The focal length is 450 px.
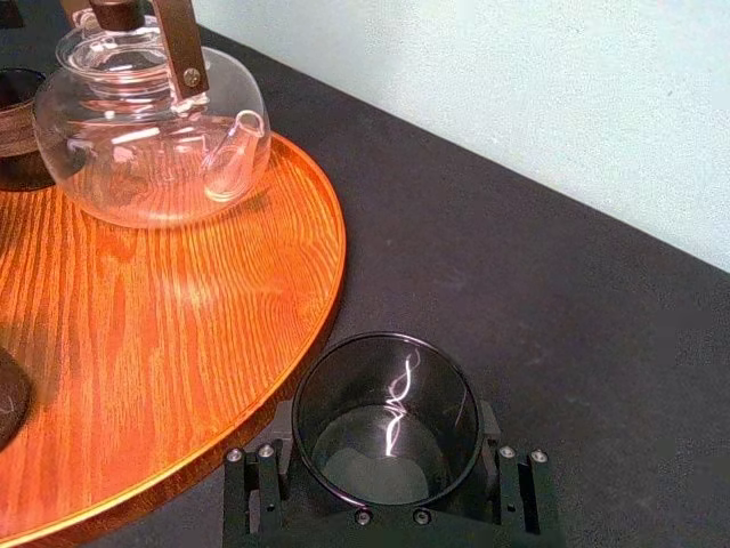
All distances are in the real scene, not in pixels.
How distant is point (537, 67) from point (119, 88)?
0.880 ft

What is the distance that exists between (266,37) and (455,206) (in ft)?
1.081

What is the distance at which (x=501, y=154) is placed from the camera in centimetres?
36.9

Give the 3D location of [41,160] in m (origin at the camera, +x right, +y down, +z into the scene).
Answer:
(-0.224, -0.083, 0.306)

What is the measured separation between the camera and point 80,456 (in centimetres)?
19.1

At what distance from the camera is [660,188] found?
298mm

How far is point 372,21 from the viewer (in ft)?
1.276

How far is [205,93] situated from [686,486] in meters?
0.308

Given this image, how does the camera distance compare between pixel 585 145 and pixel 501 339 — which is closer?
pixel 501 339

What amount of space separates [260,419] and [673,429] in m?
0.194

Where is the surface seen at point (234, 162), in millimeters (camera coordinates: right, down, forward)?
(-78, -69, 261)

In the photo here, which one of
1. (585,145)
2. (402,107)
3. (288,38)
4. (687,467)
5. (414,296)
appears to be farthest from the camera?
(288,38)

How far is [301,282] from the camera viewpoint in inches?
10.39

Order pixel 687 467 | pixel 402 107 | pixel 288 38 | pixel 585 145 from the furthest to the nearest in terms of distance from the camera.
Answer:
pixel 288 38 > pixel 402 107 > pixel 585 145 > pixel 687 467

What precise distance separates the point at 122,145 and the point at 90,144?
0.064 ft

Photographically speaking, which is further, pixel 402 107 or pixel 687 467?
pixel 402 107

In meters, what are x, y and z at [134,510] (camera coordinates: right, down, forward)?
(-0.091, 0.090, 0.174)

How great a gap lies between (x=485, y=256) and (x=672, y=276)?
0.118 m

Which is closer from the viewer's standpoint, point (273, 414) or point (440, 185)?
point (273, 414)

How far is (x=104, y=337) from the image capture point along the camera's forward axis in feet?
0.769

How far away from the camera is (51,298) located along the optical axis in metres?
0.251

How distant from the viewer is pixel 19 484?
0.183 m

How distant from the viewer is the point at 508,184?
34.5 cm
